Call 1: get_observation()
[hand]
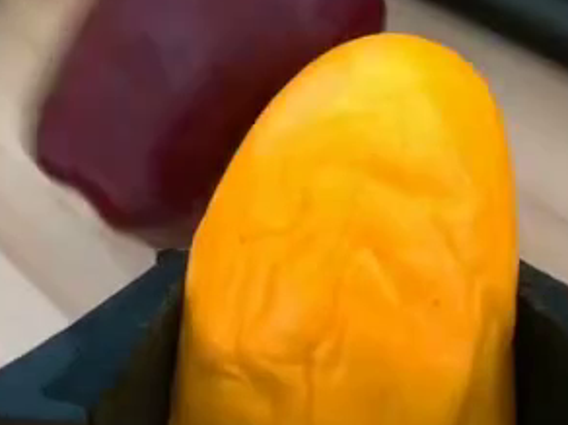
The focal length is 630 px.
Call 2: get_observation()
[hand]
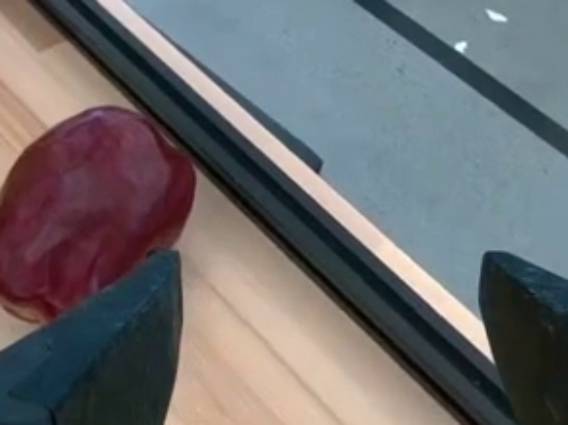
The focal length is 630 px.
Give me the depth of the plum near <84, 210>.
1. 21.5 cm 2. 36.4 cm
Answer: 1. 21.5 cm
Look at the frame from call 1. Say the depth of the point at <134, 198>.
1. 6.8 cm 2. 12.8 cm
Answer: 2. 12.8 cm
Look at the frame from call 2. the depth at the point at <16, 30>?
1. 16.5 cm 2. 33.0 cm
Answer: 2. 33.0 cm
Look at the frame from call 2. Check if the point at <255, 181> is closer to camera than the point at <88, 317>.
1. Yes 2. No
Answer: 2. No
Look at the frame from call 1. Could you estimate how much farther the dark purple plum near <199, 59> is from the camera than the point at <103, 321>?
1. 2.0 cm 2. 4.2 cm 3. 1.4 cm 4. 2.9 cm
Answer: 2. 4.2 cm
